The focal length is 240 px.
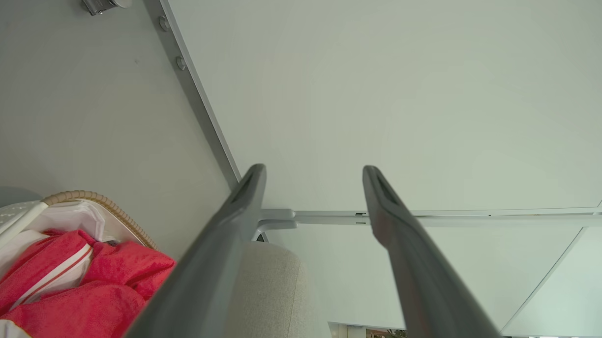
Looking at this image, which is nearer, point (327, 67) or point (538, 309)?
point (327, 67)

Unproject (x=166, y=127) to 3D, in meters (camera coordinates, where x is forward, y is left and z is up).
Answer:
(0.598, 0.329, 0.103)

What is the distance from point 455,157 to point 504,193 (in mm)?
224

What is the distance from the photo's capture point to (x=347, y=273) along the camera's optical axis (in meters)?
1.065

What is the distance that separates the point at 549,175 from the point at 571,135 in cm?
13.3

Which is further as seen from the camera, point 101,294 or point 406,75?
point 406,75

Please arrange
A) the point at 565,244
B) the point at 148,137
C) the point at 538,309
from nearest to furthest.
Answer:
the point at 148,137, the point at 565,244, the point at 538,309

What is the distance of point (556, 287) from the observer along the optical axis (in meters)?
0.892

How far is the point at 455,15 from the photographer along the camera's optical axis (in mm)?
482

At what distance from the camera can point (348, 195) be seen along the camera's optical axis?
0.827 m

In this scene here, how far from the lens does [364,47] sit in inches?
21.97

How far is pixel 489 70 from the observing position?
52.8 cm

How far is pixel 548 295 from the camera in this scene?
93.1 cm

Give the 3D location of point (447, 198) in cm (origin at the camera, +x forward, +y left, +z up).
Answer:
(76.4, -47.9, -9.7)

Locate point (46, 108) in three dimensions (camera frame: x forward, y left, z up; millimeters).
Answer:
(361, 395, 94)

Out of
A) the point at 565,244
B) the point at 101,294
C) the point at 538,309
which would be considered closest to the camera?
the point at 101,294

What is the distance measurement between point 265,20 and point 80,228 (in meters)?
0.542

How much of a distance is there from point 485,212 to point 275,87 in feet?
2.578

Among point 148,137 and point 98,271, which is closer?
point 98,271

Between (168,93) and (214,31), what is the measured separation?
0.189m

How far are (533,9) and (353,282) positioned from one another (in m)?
1.090

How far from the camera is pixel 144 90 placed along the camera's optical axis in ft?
1.744

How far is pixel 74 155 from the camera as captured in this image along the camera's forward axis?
40.0 cm
